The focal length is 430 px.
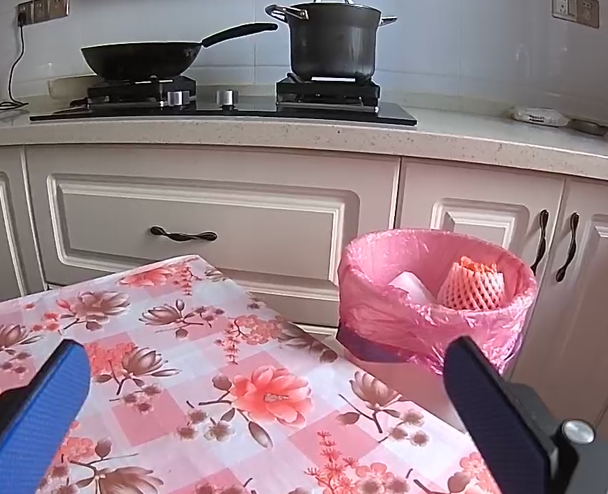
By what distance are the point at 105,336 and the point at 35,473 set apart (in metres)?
0.409

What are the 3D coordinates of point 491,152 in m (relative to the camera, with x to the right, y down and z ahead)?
(0.293, -0.141, 0.612)

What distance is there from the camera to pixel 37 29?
119.0 centimetres

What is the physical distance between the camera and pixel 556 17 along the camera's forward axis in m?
0.986

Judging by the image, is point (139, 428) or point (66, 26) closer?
point (139, 428)

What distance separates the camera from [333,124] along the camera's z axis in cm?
64.5

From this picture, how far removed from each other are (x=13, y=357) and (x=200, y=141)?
44.0 centimetres

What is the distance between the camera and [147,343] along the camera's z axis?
44.4 centimetres

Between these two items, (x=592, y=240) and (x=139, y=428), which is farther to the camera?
(x=592, y=240)

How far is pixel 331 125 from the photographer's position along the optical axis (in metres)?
0.633

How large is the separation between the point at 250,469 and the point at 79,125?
2.182 ft

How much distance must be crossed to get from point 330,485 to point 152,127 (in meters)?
0.605

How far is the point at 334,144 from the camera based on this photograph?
64.3 centimetres

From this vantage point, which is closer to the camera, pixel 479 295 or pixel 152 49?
pixel 479 295

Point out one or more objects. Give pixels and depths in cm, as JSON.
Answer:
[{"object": "wok", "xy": [140, 58], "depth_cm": 85.0}, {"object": "floral tablecloth", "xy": [143, 434], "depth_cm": 32.4}, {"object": "pot", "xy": [332, 39], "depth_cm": 80.3}]

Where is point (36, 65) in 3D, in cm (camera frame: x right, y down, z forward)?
(-96.6, -65.8, 124.2)

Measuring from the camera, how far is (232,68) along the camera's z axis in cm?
119.2

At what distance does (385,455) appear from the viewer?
1.066ft
